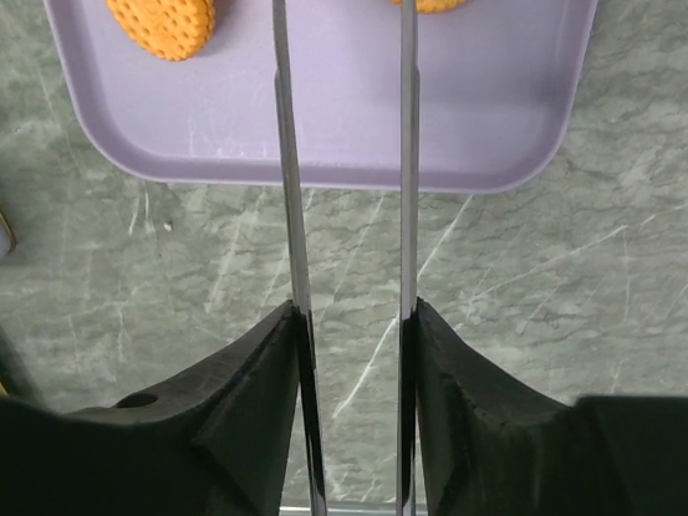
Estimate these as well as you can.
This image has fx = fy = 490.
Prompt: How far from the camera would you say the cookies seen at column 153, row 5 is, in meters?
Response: 0.19 meters

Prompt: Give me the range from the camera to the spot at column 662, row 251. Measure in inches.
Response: 10 inches

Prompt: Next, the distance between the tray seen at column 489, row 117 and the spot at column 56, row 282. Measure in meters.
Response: 0.26 meters

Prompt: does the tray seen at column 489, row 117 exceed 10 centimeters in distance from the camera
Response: Yes

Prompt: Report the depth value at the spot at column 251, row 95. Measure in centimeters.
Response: 23 centimeters

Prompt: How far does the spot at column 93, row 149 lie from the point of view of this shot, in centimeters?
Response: 25 centimeters

